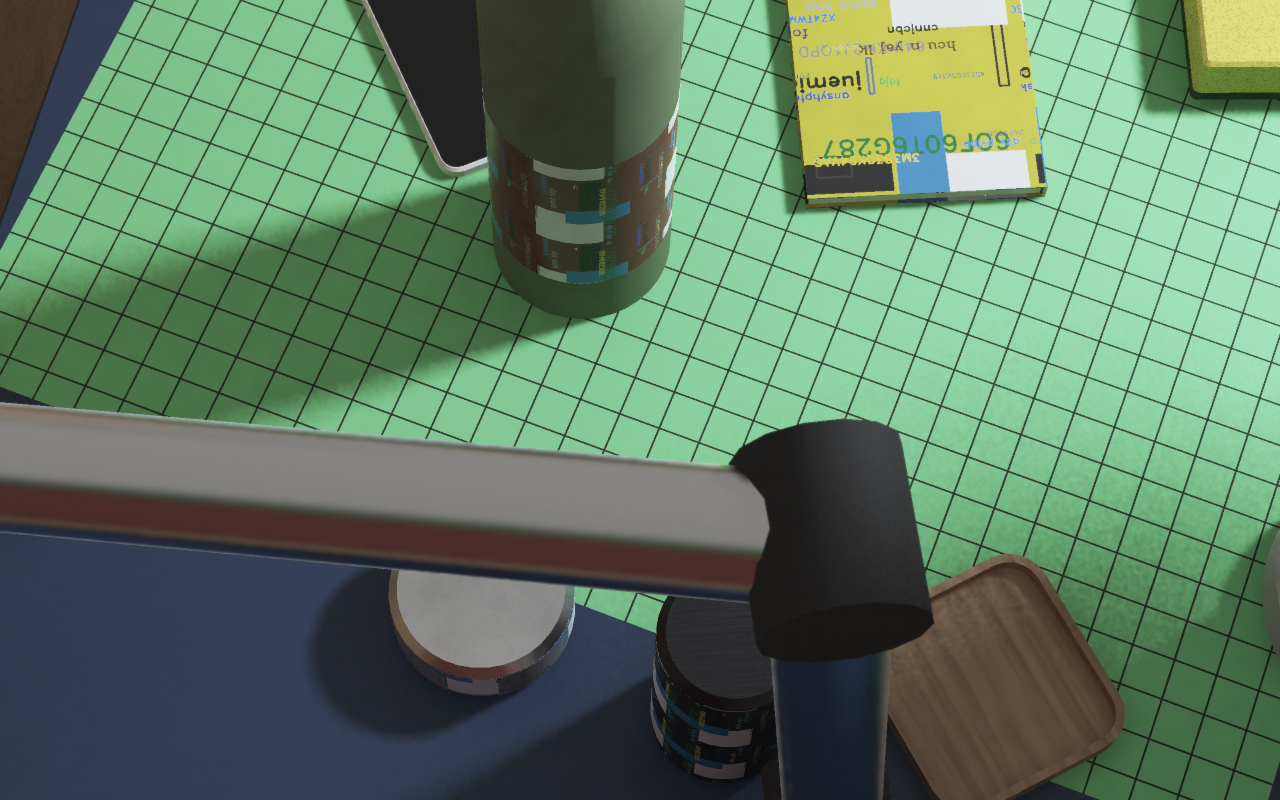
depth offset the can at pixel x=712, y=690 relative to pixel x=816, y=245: -0.22 metres
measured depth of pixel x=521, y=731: 1.25 metres
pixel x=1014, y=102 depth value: 1.37 metres
